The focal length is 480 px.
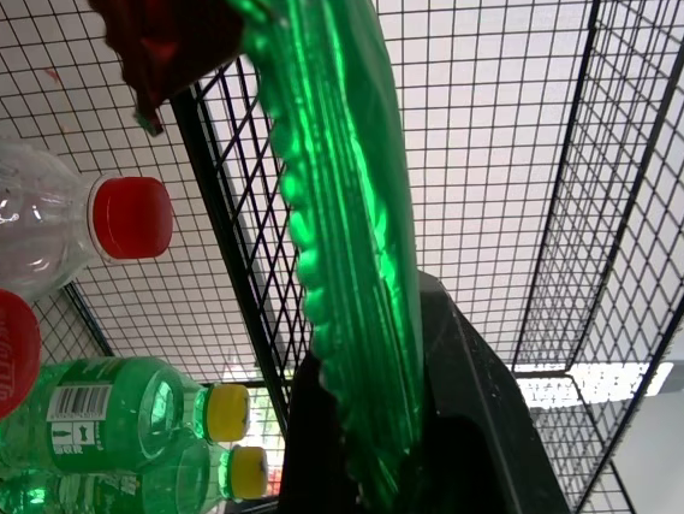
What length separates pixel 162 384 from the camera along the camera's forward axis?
241 millimetres

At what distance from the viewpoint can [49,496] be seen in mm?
248

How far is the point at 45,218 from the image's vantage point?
6.68 inches

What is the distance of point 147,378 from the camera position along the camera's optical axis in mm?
238

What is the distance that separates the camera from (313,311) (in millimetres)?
61

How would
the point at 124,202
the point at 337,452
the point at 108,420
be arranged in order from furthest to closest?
the point at 108,420
the point at 124,202
the point at 337,452

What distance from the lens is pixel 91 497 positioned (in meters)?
0.24

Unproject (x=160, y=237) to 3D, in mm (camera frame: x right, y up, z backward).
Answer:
(-66, 7, -172)

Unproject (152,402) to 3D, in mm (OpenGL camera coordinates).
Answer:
(-93, -72, -233)

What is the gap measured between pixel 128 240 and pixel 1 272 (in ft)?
0.17

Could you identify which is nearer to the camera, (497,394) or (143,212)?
(497,394)

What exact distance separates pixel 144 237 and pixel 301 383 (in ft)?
0.39

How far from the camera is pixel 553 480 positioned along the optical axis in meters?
0.06

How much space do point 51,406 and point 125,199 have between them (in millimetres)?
124

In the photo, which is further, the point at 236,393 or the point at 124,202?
the point at 236,393

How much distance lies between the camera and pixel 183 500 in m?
0.24

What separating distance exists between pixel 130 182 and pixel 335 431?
0.13 m

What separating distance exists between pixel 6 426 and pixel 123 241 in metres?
0.13

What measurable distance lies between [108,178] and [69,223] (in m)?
0.02

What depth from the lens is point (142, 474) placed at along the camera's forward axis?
0.764 ft

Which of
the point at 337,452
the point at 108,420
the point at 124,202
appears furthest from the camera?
the point at 108,420

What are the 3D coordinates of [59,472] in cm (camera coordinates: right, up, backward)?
(-13.7, -10.5, -22.9)
